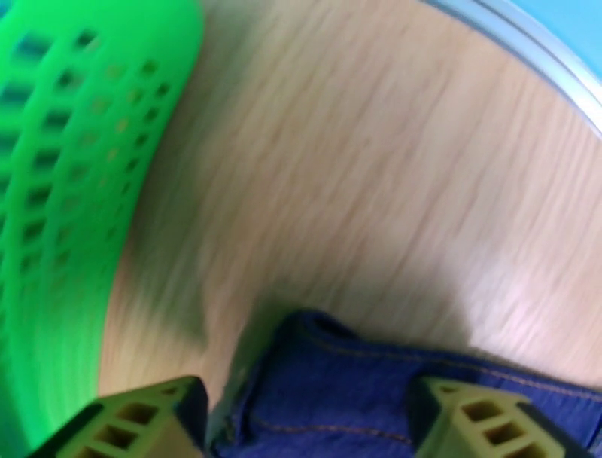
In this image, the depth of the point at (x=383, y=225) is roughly 0.086 m.
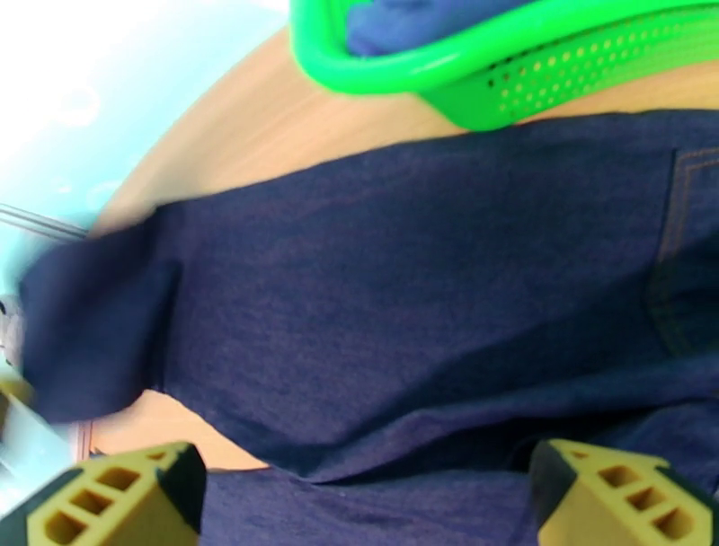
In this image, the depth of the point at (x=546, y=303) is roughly 0.160 m.
